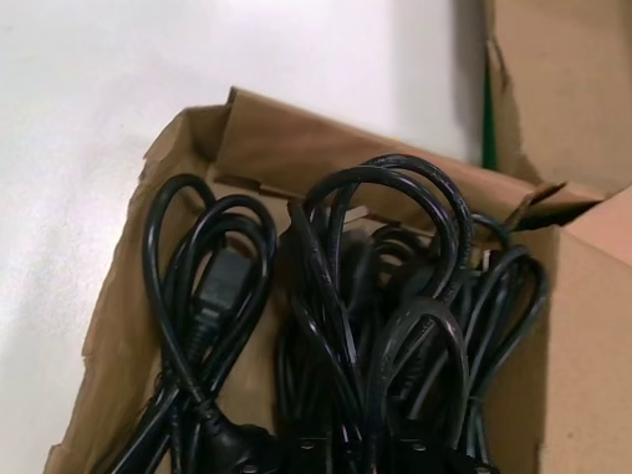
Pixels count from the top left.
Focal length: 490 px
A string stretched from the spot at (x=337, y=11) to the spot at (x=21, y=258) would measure 24.8 centimetres.
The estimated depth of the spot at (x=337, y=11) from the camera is 33.4 centimetres.
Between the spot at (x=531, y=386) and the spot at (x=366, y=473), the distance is 14.0 centimetres.
